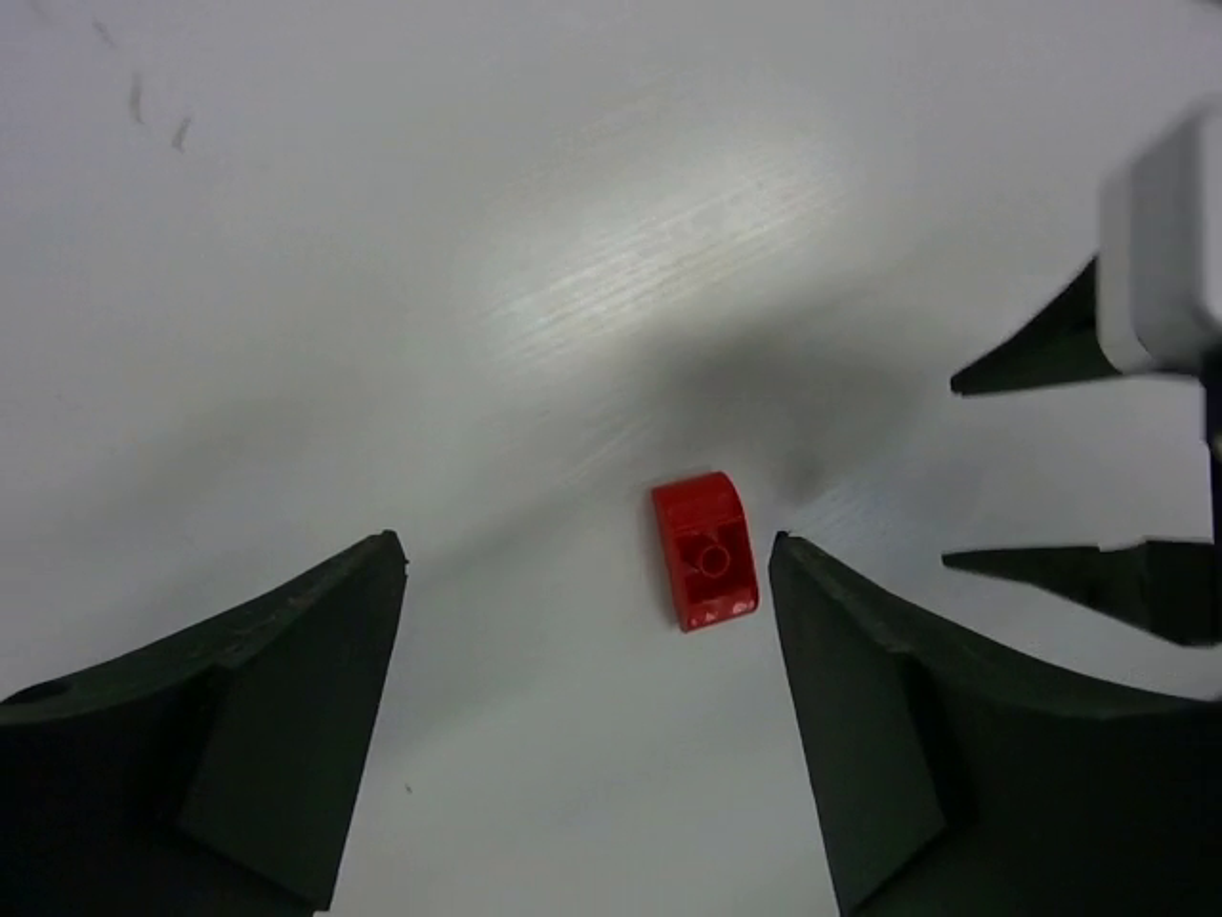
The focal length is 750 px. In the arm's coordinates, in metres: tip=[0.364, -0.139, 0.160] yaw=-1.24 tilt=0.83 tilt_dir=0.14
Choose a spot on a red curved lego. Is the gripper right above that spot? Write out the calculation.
Red curved lego: at (701, 520)
Where the gripper would land: (522, 485)
Offset right in the image ≈ 0.068 m
Offset up in the image ≈ -0.014 m
Image right, in the arm's axes = (cos(yaw), sin(yaw)) = (cos(-1.24), sin(-1.24)) = (0.325, -0.946)
Image up, in the arm's axes = (-sin(yaw), cos(yaw)) = (0.946, 0.325)
Move = offset right × image right + offset up × image up = 0.068 × (0.325, -0.946) + (-0.014) × (0.946, 0.325) = (0.009, -0.069) m
Goal = tip + move = (0.364, -0.139) + (0.009, -0.069) = (0.373, -0.208) m
Length of the move = √(0.009² + (-0.069)²) = 0.070 m
Lined up (within 0.02 m)? 0.070 ≥ 0.02, so no
